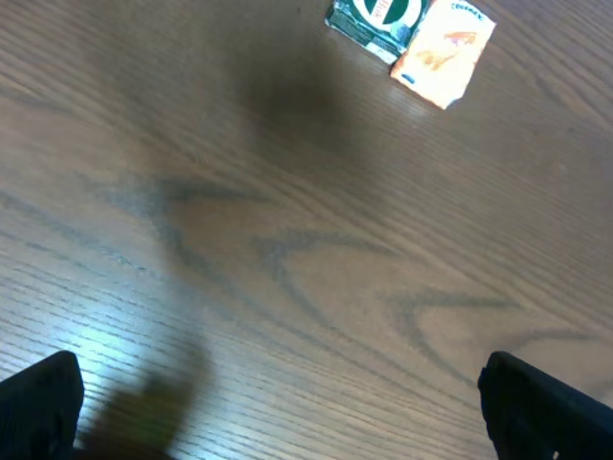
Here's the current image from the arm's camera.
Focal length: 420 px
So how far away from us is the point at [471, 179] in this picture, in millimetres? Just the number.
343

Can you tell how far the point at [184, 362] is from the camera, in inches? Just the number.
10

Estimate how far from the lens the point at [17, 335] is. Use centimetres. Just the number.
23

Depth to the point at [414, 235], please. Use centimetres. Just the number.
32

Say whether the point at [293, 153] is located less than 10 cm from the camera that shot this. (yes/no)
no

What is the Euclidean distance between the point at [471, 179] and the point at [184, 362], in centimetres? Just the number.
26

